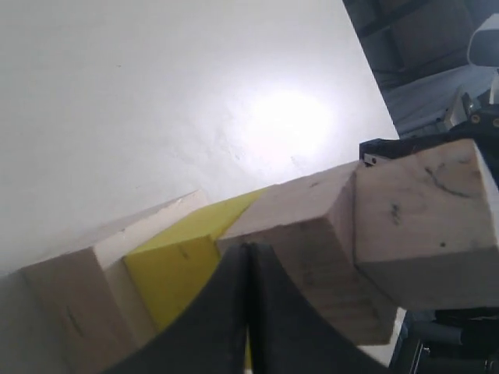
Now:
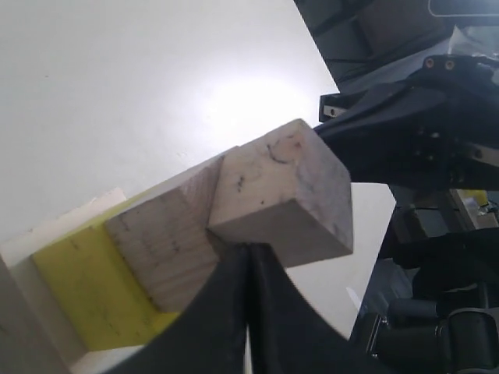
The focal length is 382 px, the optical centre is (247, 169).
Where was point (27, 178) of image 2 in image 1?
[100, 170]
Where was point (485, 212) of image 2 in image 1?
out of view
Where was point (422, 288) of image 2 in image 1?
[445, 312]
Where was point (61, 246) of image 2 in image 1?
[165, 253]
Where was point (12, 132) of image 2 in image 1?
[89, 121]
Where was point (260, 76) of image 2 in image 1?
[315, 81]
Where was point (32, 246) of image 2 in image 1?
[124, 248]
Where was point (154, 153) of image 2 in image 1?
[216, 153]
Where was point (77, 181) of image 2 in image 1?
[146, 177]
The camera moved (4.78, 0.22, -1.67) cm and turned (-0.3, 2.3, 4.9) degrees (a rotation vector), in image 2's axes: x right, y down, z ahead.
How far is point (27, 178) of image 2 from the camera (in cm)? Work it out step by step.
Same point in image 1: (100, 170)
Lens distortion: small
Without the rotation = (100, 170) rotated by (0.3, -2.3, -4.9) degrees = (83, 181)
Disparity in x = 83 - 27 = 56 px
Pixels from centre = 83 - 247 = -164 px
Depth = (focal length * move right - pixels from centre * move ahead) / disparity = (382 * 4.78 - (-164) * (-1.67)) / 56 = (1825.96 - 273.88) / 56 = 1552.08 / 56 = 27.7 cm
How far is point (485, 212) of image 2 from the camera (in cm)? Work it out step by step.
Same point in image 1: out of view, so can't triangulate
Depth by eye ≈ 175.6 cm
